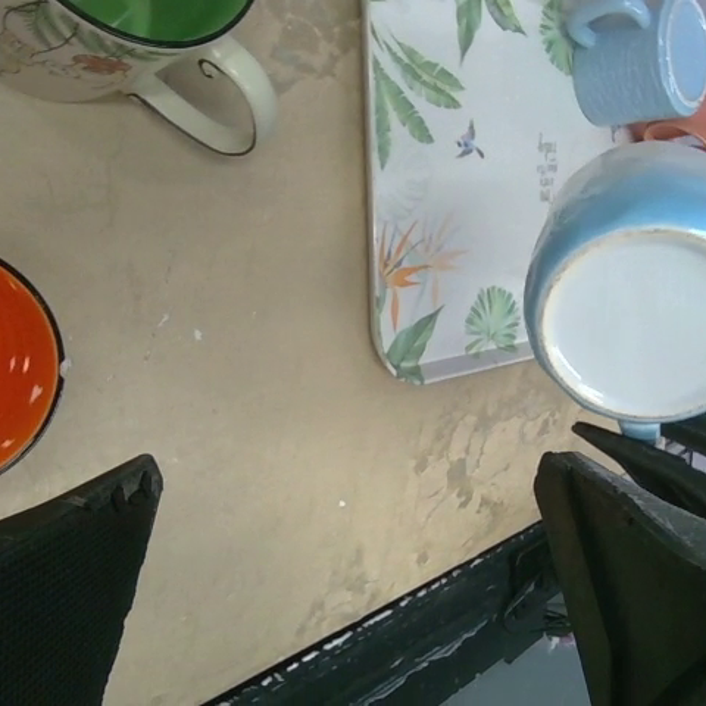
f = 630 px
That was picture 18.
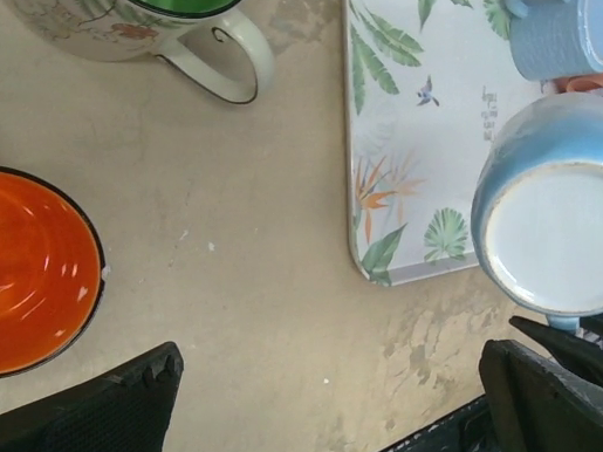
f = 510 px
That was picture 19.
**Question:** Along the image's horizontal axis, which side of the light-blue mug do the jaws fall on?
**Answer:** left

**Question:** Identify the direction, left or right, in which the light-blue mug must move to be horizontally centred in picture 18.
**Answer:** left

